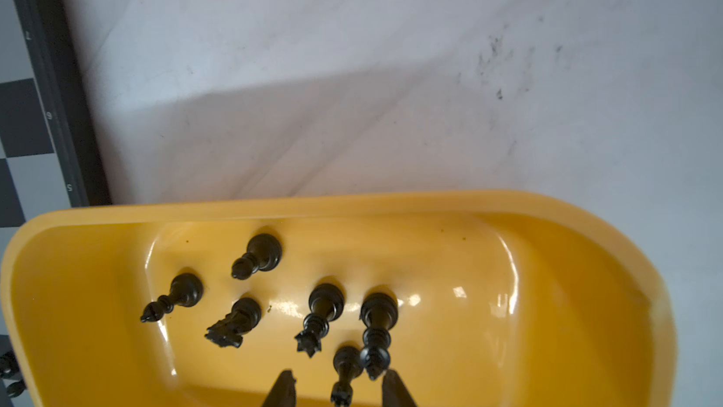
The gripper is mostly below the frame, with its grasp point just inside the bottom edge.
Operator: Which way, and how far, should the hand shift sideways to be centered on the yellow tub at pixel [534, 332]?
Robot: Right 9.7 cm
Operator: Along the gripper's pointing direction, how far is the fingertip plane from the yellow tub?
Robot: 4.0 cm
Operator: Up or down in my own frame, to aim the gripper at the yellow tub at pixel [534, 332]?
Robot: Down
